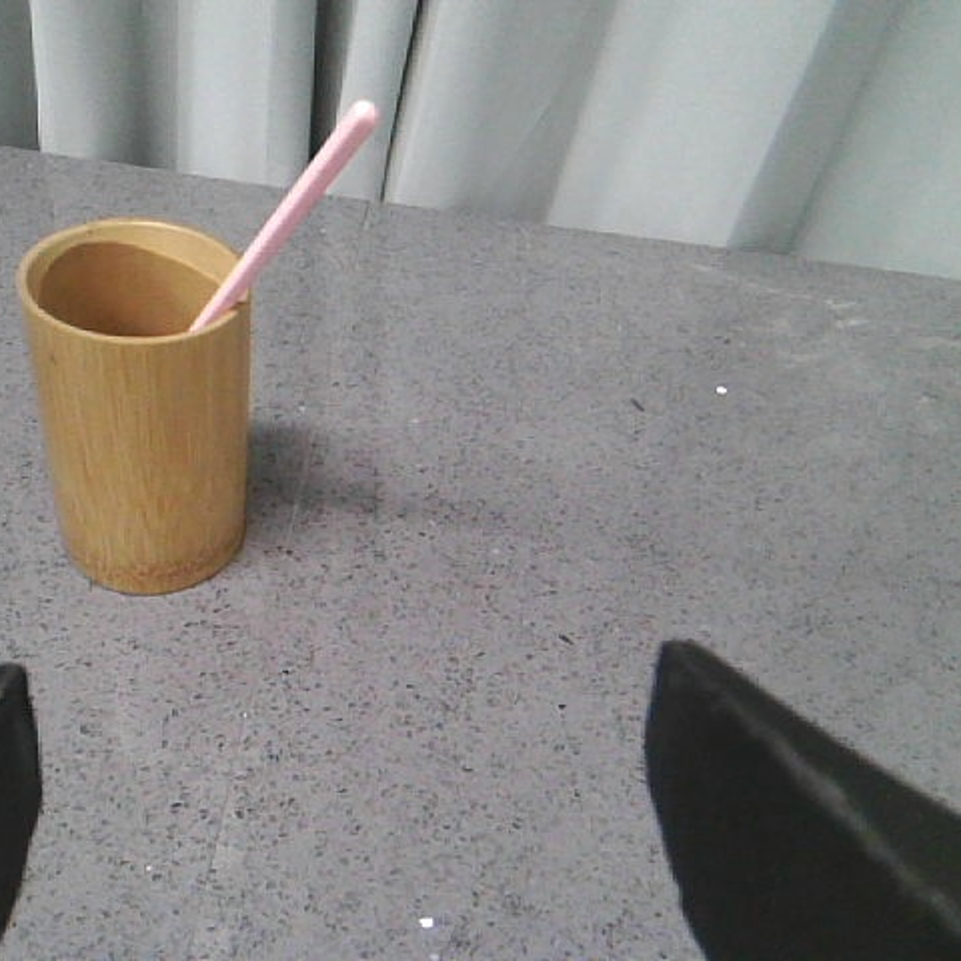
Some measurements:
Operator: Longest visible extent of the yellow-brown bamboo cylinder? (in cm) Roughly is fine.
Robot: 15 cm
